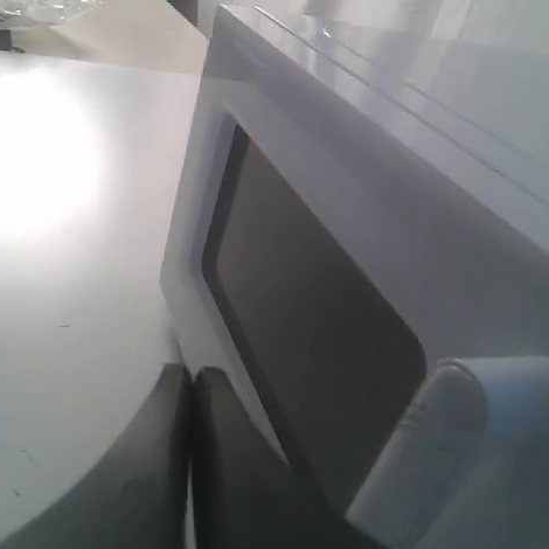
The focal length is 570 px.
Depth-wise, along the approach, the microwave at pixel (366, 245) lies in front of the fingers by 11cm.
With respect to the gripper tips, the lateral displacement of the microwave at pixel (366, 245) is 7cm right.
